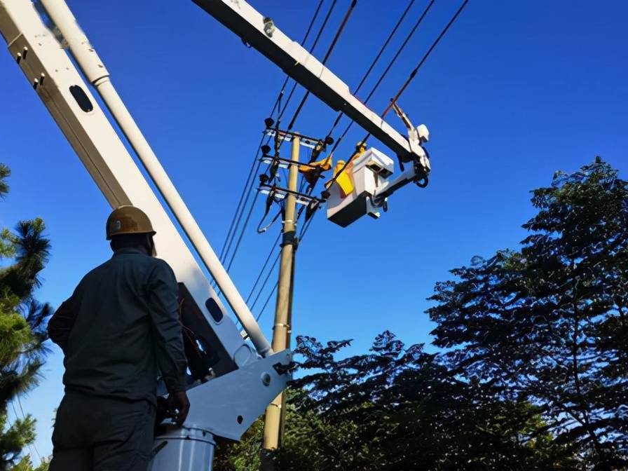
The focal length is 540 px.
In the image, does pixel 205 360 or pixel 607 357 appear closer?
pixel 205 360

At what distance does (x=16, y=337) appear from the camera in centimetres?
807

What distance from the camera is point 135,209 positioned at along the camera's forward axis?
322cm

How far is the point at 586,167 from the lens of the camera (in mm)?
6524

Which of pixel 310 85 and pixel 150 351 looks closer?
pixel 150 351

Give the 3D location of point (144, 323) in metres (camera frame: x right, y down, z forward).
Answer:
(-0.87, 0.45, 2.79)

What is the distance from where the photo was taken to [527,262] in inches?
251

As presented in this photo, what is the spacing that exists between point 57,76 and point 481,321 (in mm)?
4902

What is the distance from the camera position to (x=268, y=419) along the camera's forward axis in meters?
7.94

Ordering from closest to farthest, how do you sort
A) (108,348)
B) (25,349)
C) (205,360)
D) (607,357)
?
(108,348) < (205,360) < (607,357) < (25,349)

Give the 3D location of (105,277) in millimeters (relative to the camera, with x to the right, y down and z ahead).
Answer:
(-1112, 222, 2897)

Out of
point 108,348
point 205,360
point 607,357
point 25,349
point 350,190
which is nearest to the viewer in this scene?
point 108,348

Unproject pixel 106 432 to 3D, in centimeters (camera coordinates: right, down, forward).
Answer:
(-95, 91, 251)

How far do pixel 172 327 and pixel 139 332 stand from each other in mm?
168

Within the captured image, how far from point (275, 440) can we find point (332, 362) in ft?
5.45

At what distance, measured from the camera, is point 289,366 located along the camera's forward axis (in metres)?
4.15

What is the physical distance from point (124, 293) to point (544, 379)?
15.1 ft

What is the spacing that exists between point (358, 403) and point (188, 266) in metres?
3.81

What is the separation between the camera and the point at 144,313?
9.16 ft

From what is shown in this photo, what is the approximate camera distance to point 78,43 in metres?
4.06

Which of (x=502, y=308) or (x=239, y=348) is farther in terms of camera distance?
(x=502, y=308)

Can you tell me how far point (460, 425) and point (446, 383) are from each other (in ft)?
1.64

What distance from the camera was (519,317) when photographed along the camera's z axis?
236 inches
